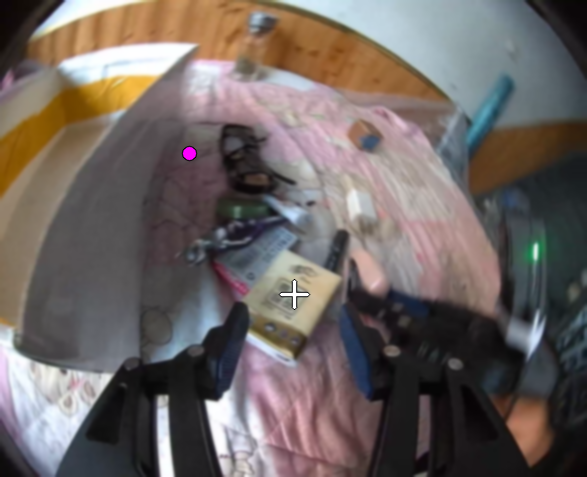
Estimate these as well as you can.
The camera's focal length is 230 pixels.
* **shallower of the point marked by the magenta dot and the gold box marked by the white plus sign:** the gold box marked by the white plus sign
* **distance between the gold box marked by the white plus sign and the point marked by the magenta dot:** 20.8 centimetres
